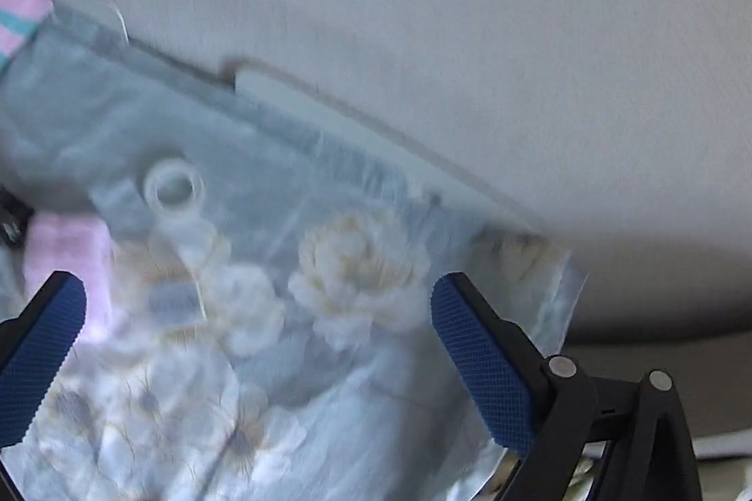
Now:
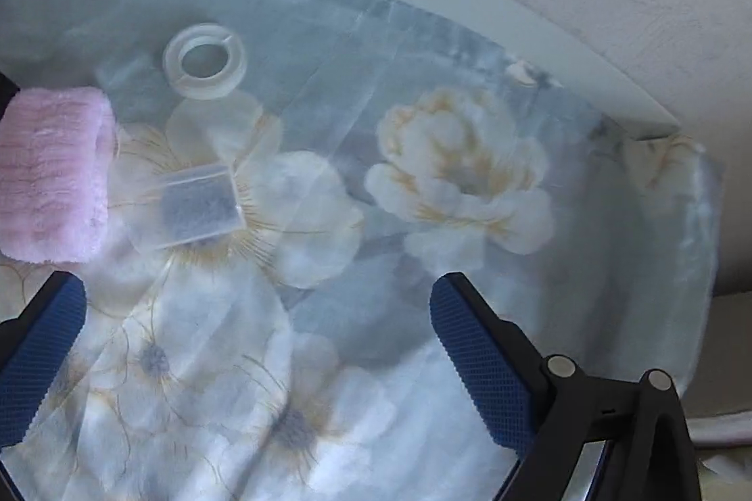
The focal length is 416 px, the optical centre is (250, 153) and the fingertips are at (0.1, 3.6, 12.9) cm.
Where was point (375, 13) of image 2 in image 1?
[306, 148]
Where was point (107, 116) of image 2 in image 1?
[107, 239]
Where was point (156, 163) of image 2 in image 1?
[142, 270]
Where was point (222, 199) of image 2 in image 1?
[190, 298]
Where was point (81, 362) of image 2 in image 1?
[99, 405]
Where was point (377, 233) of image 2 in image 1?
[294, 320]
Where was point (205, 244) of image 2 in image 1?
[179, 329]
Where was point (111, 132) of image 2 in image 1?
[110, 249]
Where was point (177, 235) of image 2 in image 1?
[160, 321]
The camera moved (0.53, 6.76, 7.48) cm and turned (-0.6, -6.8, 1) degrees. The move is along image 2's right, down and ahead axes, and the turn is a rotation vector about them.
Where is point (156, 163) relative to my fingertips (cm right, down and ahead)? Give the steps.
In image 1: (142, 270)
Lens distortion: too large to triangulate
Depth by eye ≈ 18.0 cm
Right of the camera = (x - centre x) · depth / focal length = (156 - 250) · 18.0 / 416 = -4.1 cm
Down from the camera = (y - centre y) · depth / focal length = (163 - 153) · 18.0 / 416 = 0.4 cm
From the fingertips = (right, down, depth) - fingertips = (-4.1, 0.4, 18.0) - (0.1, 3.6, 12.9) = (-4.2, -3.2, 5.1) cm
If I closed now, would that point be between the fingertips? no
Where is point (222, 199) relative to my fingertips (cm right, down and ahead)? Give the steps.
In image 1: (190, 298)
Lens distortion: too large to triangulate
Depth by eye ≈ 17.2 cm
Right of the camera = (x - centre x) · depth / focal length = (222 - 250) · 17.2 / 416 = -1.2 cm
Down from the camera = (y - centre y) · depth / focal length = (199 - 153) · 17.2 / 416 = 1.9 cm
From the fingertips = (right, down, depth) - fingertips = (-1.2, 1.9, 17.2) - (0.1, 3.6, 12.9) = (-1.3, -1.7, 4.3) cm
If I closed now, would that point be between the fingertips? no
